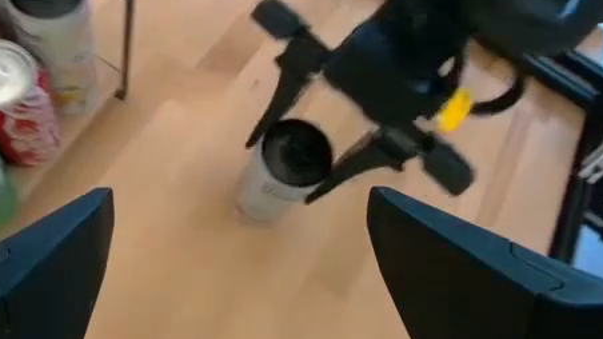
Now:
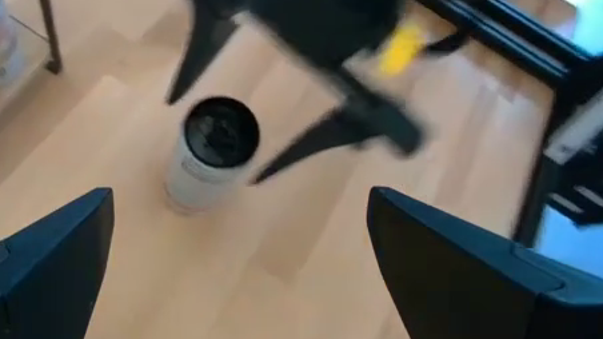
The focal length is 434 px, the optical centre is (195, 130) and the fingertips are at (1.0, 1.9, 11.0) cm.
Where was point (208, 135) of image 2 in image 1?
[284, 156]
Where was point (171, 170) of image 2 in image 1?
[242, 186]
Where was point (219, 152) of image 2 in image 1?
[297, 172]
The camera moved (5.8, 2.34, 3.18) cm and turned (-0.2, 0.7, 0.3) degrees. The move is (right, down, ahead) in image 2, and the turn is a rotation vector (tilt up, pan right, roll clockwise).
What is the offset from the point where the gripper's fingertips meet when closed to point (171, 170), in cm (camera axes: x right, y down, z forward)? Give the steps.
In image 1: (242, 186)
Lens distortion: small
With the camera's turn undone = (242, 186) rotated by (0.2, -0.7, -0.3) degrees = (237, 184)
Shift in x = 237 − 171 = 66 px
Pixels from centre = 237 − 195 = 42 px
Depth = (focal length × move right − pixels from centre × move ahead) ÷ shift = (434 × 5.8 − 42 × 3.18) ÷ 66 = (2517.2 − 133.56) ÷ 66 = 2383.64 ÷ 66 = 36.1 cm
Right of the camera = (x − centre x) × depth ÷ focal length = (171 − 195) × 36.1 ÷ 434 = -2.0 cm
Down from the camera = (y − centre y) × depth ÷ focal length = (170 − 130) × 36.1 ÷ 434 = 3.3 cm
From the fingertips = (right, down, depth) − fingertips = (-2.0, 3.3, 36.1) − (1.0, 1.9, 11.0) = (-3.0, 1.4, 25.1) cm
If I closed now, would that point be between the fingertips? no
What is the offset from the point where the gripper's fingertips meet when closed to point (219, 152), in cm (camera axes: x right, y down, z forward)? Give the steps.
In image 1: (297, 172)
Lens distortion: small
With the camera's turn undone = (297, 172) rotated by (0.2, -0.7, -0.3) degrees = (292, 170)
Shift in x = 292 − 219 = 73 px
Pixels from centre = 292 − 195 = 97 px
Depth = (focal length × move right − pixels from centre × move ahead) ÷ shift = (434 × 5.8 − 97 × 3.18) ÷ 73 = (2517.2 − 308.46) ÷ 73 = 2208.74 ÷ 73 = 30.3 cm
Right of the camera = (x − centre x) × depth ÷ focal length = (219 − 195) × 30.3 ÷ 434 = 1.7 cm
Down from the camera = (y − centre y) × depth ÷ focal length = (152 − 130) × 30.3 ÷ 434 = 1.5 cm
From the fingertips = (right, down, depth) − fingertips = (1.7, 1.5, 30.3) − (1.0, 1.9, 11.0) = (0.7, -0.4, 19.3) cm
If I closed now, would that point be between the fingertips? no
